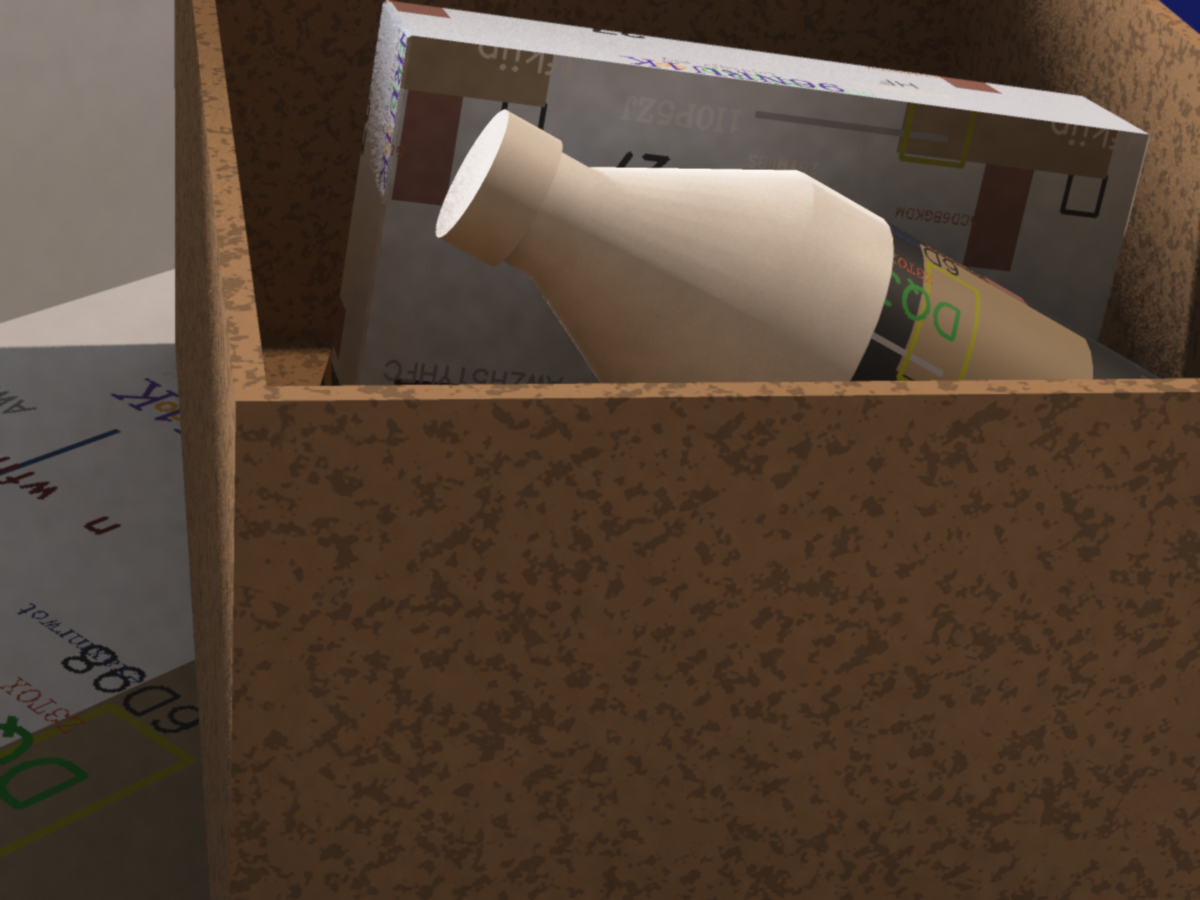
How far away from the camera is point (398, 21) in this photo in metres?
0.562

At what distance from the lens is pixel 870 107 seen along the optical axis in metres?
0.577

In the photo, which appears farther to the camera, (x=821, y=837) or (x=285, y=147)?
(x=285, y=147)

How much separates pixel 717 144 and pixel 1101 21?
175 millimetres

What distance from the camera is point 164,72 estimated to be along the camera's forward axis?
37.87 inches

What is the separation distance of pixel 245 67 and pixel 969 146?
280 millimetres

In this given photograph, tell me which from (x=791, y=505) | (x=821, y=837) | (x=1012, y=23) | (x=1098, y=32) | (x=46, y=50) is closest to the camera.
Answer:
(x=791, y=505)

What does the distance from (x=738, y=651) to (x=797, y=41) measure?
39.0 centimetres

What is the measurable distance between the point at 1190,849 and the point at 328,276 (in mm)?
403

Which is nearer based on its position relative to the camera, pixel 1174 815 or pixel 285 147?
pixel 1174 815

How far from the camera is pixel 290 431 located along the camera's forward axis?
41.9 centimetres

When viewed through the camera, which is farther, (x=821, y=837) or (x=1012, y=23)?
(x=1012, y=23)

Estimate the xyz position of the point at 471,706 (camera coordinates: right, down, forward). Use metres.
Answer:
(-0.024, 0.047, 0.453)

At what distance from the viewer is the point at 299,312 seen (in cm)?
81.9

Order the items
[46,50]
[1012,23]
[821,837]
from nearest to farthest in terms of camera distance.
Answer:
1. [821,837]
2. [1012,23]
3. [46,50]

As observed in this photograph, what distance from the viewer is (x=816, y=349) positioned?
19.67 inches

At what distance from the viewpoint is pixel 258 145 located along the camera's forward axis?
789 millimetres

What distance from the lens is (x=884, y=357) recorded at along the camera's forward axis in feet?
1.653

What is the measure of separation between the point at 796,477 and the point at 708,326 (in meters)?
0.066

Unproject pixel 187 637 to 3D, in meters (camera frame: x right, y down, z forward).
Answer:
(-0.111, 0.050, 0.663)

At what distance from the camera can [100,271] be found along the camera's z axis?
3.199 feet

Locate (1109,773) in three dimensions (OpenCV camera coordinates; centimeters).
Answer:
(10.1, 6.4, 48.7)

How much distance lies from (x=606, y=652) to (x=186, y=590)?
25.9 centimetres
